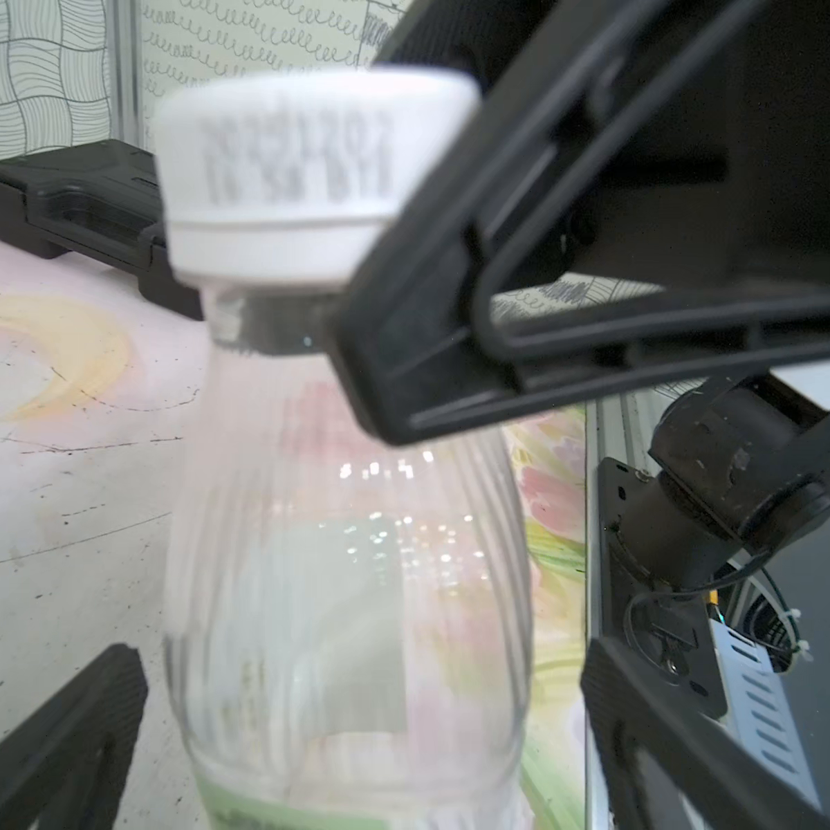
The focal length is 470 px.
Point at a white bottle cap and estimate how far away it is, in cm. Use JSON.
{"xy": [295, 160], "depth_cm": 4.2}
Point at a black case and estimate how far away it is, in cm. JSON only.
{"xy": [64, 200], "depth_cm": 42.9}
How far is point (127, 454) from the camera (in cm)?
30.9
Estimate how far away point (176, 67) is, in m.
0.65
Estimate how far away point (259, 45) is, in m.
0.59
